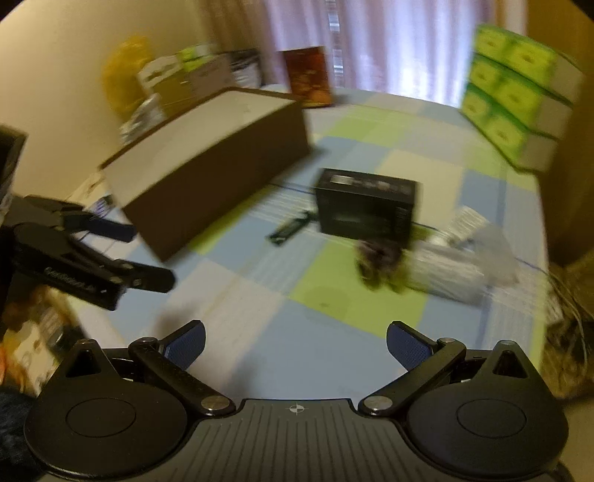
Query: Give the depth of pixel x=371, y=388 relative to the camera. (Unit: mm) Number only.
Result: 238
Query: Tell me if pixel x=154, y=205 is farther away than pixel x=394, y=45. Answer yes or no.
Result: no
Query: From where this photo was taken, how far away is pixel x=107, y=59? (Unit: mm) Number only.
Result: 1087
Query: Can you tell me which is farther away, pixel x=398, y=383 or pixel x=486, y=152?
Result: pixel x=486, y=152
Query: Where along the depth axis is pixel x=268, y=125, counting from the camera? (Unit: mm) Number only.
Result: 391
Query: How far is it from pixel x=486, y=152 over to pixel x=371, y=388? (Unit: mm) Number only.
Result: 486
